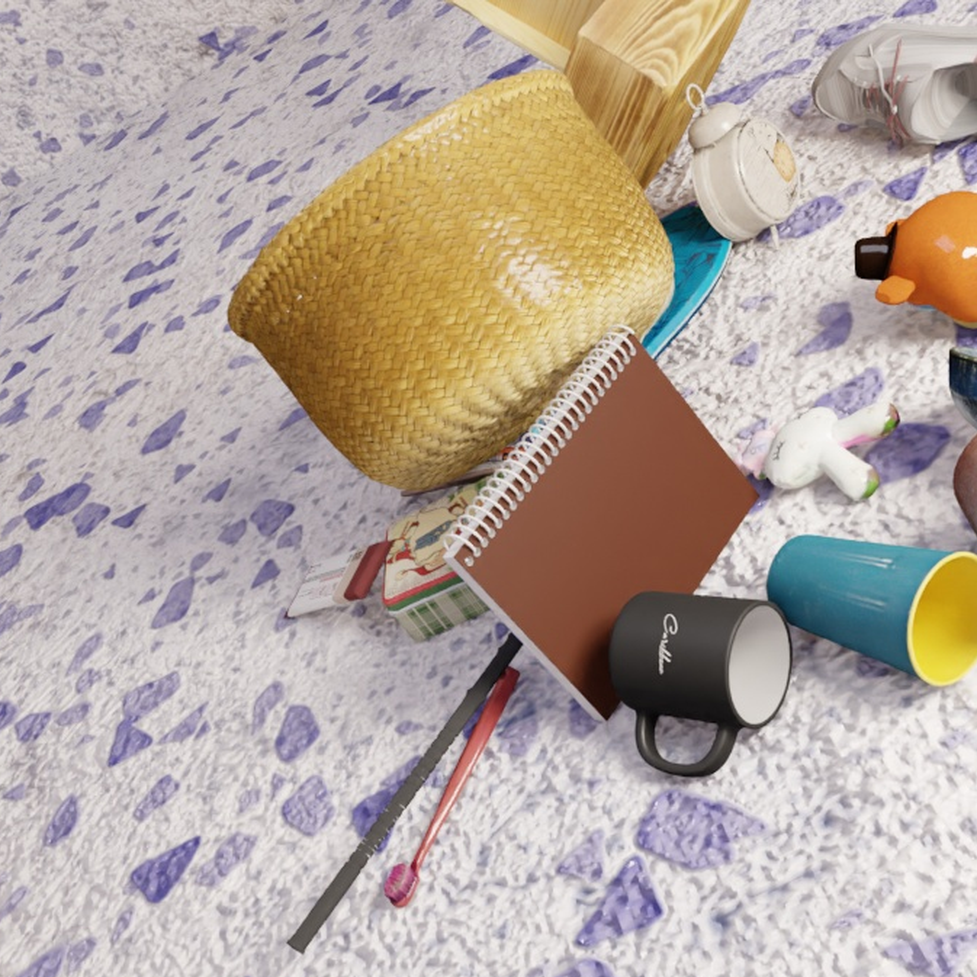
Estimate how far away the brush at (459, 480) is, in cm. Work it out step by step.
Opposite edges: (403, 496), (503, 459)
Physical size across the line of sight ≈ 9.2 cm
Apparent size = sqrt((503 - 403)^2 + (496 - 459)^2) = 107 px
Focal length ≈ 1330 px
Distance from the camera = focal length * physical size / apparent size = 1330 * 9.2 / 107 = 114.4 cm
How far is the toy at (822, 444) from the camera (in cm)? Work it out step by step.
Opposite edges: (745, 467), (897, 410)
Physical size across the line of sight ≈ 11.6 cm
Apparent size = sqrt((897 - 745)^2 + (467 - 410)^2) = 162 px
Distance from the camera = focal length * physical size / apparent size = 1330 * 11.6 / 162 = 95.2 cm
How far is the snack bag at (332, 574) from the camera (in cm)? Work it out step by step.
Opposite edges: (286, 614), (390, 542)
Physical size across the line of sight ≈ 10.5 cm
Apparent size = sqrt((390 - 286)^2 + (614 - 542)^2) = 126 px
Distance from the camera = focal length * physical size / apparent size = 1330 * 10.5 / 126 = 110.8 cm
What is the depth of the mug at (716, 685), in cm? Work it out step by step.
Opposite edges: (697, 595), (697, 777)
Physical size across the line of sight ≈ 11.4 cm
Apparent size = 777 - 595 = 182 px
Distance from the camera = focal length * physical size / apparent size = 1330 * 11.4 / 182 = 83.3 cm
